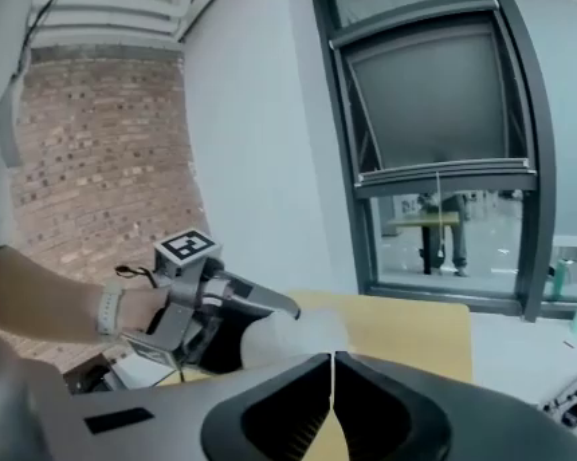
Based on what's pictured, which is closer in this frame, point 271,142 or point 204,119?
point 271,142

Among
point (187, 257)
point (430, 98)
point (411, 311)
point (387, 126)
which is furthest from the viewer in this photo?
point (387, 126)

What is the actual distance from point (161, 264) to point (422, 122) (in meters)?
1.272

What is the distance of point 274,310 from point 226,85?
4.555 ft

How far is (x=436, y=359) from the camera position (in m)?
0.261

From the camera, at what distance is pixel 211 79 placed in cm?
121.5

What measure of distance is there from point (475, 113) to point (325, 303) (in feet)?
3.866

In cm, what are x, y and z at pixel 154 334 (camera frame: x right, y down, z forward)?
(-13.1, 9.3, 16.9)

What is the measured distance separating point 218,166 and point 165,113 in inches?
25.99

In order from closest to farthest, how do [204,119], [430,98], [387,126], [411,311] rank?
[411,311]
[430,98]
[387,126]
[204,119]

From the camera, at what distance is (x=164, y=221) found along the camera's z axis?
1.420 metres

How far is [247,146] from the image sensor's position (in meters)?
1.113

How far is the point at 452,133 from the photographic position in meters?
0.821

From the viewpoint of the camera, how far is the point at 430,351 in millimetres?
284

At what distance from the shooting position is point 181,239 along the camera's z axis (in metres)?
0.261

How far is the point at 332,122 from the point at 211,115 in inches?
32.63

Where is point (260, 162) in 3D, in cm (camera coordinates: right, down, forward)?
(-14.9, -35.4, 107.1)

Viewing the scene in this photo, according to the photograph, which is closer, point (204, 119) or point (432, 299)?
point (432, 299)

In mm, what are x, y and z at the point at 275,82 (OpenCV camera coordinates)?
(-85, -702, 884)

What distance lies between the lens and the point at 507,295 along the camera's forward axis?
649 mm

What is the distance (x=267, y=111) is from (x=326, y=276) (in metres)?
0.858

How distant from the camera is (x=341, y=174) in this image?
39.77 inches
